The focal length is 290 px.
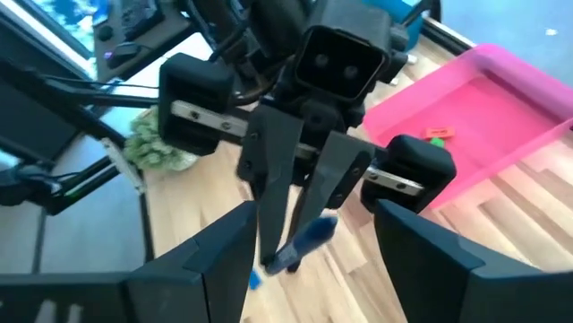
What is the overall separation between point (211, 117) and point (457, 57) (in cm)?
48.5

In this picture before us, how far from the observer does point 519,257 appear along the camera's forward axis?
38.1 cm

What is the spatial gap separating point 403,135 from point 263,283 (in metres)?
0.389

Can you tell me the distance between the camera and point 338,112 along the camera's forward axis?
0.582ft

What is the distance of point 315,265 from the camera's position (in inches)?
18.41

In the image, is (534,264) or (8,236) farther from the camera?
(8,236)

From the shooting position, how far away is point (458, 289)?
0.203ft

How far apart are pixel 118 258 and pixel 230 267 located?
6.706 feet

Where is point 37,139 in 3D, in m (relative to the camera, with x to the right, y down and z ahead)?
(-2.043, -0.182, 2.294)

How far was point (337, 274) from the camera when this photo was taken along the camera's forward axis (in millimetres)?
448

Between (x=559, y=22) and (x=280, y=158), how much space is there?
2.178 metres

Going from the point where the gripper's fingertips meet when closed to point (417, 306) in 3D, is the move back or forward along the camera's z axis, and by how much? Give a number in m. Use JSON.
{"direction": "back", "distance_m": 0.031}

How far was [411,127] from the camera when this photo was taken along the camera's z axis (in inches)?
20.93

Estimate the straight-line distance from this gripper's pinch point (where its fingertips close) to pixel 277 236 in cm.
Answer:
3.2

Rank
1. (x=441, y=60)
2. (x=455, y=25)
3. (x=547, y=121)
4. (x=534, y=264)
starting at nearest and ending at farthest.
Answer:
(x=534, y=264)
(x=547, y=121)
(x=441, y=60)
(x=455, y=25)

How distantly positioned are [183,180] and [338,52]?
1.941ft

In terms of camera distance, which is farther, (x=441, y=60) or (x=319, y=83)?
(x=441, y=60)

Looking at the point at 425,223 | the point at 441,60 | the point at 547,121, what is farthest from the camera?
the point at 441,60

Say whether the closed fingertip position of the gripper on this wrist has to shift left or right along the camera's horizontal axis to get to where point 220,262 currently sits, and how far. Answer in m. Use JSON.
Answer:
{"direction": "left", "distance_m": 0.027}

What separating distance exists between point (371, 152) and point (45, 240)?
2.702 m

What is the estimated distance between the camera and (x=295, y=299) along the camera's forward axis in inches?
17.78

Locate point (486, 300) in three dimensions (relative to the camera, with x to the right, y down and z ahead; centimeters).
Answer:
(3.7, 2.6, 5.4)

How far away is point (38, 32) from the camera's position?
8.158 feet

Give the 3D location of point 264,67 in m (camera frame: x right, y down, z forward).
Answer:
(-0.026, -0.088, 0.270)

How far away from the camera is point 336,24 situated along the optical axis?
0.146 m

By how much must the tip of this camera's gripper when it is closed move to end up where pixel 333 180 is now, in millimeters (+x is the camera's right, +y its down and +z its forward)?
(11, -9, 47)

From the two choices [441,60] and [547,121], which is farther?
[441,60]
